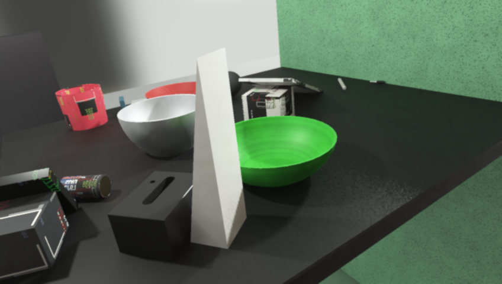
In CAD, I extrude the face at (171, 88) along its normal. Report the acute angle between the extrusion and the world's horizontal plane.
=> 30 deg
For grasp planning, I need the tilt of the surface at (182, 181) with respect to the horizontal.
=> 0 deg
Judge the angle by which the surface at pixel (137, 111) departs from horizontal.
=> 81 deg
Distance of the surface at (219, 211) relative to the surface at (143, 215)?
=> 3 in
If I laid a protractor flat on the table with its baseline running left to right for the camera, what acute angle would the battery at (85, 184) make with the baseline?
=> 4 deg
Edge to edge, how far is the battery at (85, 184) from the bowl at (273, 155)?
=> 6 in
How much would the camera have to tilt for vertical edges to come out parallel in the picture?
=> 23 deg
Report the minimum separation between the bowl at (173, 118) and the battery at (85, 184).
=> 3 in
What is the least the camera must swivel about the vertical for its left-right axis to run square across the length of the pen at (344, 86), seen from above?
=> 9 deg
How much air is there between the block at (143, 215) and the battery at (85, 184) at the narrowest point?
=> 4 in
